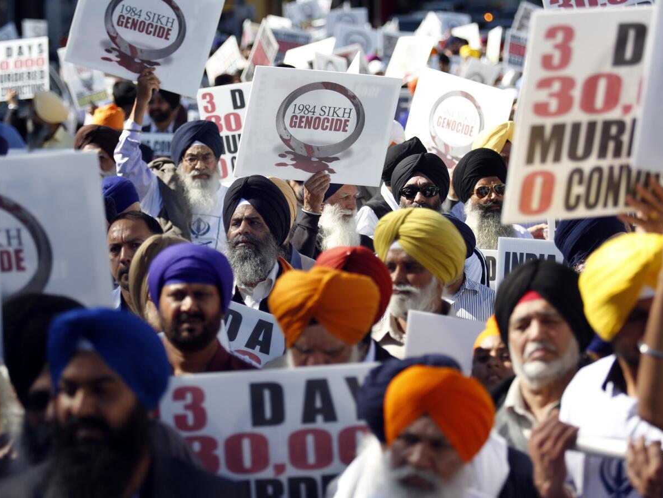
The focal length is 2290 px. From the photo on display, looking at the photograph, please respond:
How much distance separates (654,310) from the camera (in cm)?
549

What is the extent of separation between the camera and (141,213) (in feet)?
35.9

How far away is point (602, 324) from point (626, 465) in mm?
403

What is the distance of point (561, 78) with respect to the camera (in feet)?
20.4

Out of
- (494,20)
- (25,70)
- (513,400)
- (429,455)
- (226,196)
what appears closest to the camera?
(429,455)

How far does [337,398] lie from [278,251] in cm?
476

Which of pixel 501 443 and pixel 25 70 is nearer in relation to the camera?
pixel 501 443

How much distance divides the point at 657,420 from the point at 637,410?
1.11 feet

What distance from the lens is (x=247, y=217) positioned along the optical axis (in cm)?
1181

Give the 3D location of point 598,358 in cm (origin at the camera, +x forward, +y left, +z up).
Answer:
(732, -85, -35)

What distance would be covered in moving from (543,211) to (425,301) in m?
3.03

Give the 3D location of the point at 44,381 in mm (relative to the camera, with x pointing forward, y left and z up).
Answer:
(6187, 776, -358)

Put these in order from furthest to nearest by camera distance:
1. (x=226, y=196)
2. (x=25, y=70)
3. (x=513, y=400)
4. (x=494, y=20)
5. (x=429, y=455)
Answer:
1. (x=494, y=20)
2. (x=25, y=70)
3. (x=226, y=196)
4. (x=513, y=400)
5. (x=429, y=455)

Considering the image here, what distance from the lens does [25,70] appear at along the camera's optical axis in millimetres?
23901

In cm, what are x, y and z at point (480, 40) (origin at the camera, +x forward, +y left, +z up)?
(4325, -282, 392)

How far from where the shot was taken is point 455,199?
50.8ft

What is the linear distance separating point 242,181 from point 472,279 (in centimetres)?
132

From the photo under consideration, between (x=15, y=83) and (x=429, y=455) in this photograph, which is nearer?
(x=429, y=455)

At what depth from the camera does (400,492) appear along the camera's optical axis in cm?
587

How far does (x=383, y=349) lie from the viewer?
339 inches

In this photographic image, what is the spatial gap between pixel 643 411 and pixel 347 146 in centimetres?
651

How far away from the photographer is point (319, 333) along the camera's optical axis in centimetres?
744

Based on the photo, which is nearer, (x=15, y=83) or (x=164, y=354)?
(x=164, y=354)
